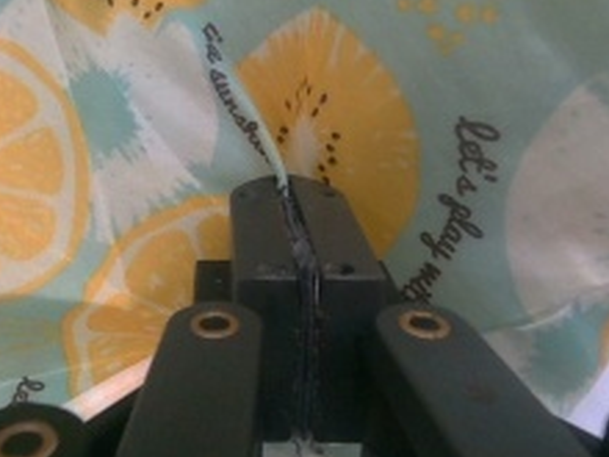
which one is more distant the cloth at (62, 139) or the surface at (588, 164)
cloth at (62, 139)
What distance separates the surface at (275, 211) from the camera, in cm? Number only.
10.2
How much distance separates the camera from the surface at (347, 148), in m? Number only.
0.116
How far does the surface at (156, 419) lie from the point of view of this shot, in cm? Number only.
5.7
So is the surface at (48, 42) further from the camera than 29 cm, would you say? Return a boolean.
false
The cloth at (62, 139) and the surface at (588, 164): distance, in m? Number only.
0.106
